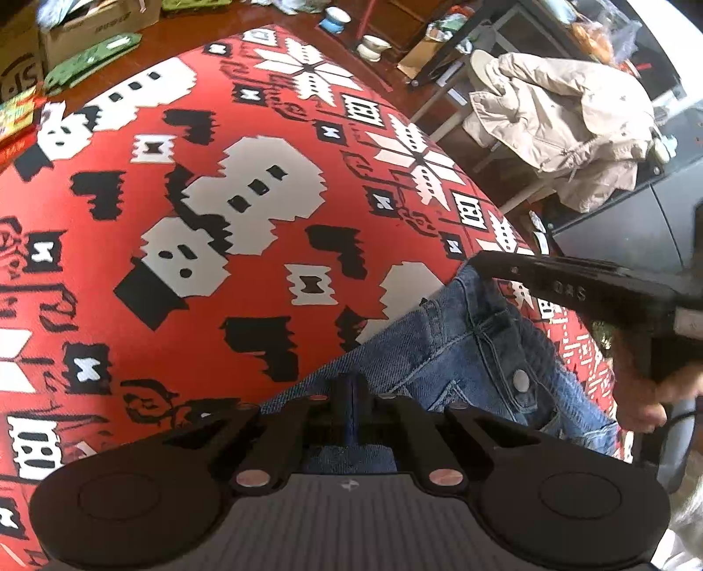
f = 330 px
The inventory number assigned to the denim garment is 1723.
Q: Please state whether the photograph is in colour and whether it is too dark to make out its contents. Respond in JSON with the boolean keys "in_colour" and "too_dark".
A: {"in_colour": true, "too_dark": false}
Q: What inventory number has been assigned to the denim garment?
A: 1723
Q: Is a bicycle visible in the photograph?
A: No, there is no bicycle visible in the photograph.
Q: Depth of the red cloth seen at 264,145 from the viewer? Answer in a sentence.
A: It's 18.0 cm away.
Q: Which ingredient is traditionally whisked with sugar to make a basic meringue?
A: Egg whites
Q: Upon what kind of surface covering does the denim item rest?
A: A red patterned cloth
